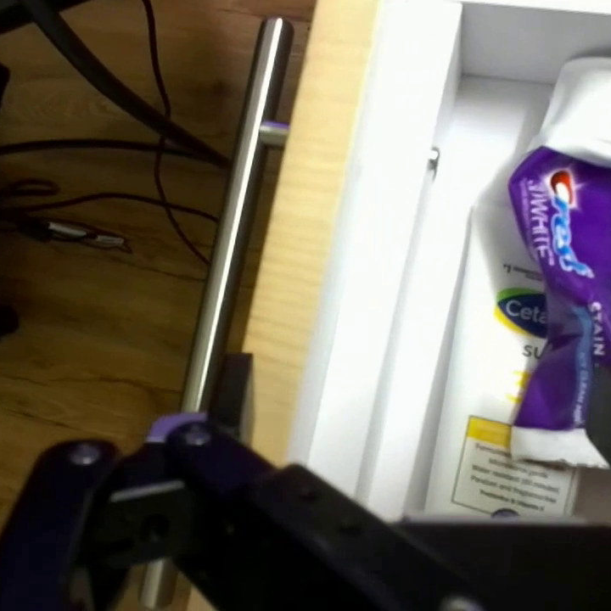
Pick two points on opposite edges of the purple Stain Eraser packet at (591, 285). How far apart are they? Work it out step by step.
Physical size ≈ 12.2 cm
Edge pixels: (590, 58), (593, 466)
Size in pixels = √((593 - 590)² + (466 - 58)²) = 408 px
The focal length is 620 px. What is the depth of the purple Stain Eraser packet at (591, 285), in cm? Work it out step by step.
Depth = focal length · physical size / size in pixels = 620 · 12.2 / 408 = 18.5 cm
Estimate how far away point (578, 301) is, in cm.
17.8
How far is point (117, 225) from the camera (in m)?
1.07
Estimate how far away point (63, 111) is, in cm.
108.2
